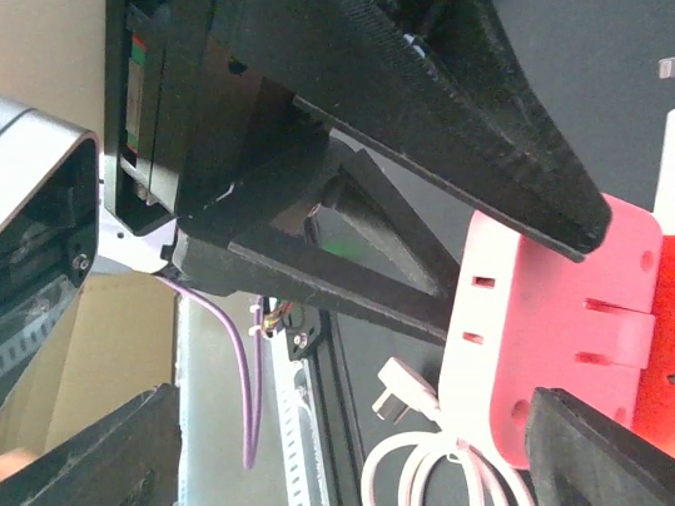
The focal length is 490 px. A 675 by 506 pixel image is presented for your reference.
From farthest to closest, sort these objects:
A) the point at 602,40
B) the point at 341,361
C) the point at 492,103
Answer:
1. the point at 341,361
2. the point at 602,40
3. the point at 492,103

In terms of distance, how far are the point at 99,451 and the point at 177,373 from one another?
0.910 metres

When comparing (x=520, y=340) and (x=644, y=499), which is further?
(x=520, y=340)

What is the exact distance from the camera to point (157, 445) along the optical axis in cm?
8.6

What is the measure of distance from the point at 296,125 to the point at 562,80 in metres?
0.207

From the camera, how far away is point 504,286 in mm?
106

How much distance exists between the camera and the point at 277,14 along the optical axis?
0.253 ft

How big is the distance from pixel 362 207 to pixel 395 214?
11mm

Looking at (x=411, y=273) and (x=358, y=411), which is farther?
(x=358, y=411)

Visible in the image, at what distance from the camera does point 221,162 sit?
116 millimetres

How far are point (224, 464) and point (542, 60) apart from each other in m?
0.569

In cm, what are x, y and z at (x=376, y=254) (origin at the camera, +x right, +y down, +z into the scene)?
(3.3, 0.1, 41.3)

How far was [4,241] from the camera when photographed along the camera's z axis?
0.251 feet

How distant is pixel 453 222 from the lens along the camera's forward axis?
0.337 metres

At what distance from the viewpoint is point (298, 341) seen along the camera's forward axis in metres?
0.472

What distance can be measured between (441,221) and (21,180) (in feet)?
1.000

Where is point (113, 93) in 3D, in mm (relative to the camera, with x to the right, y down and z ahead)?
(-50, -36, 109)

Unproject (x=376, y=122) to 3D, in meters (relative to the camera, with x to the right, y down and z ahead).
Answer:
(0.007, -0.023, 0.085)

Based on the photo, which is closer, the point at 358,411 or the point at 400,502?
the point at 400,502

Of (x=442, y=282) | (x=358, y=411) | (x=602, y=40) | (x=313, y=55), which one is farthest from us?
(x=358, y=411)

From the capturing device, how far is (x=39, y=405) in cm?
321.0

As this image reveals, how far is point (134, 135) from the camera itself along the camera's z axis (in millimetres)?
115

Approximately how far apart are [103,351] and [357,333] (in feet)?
10.732
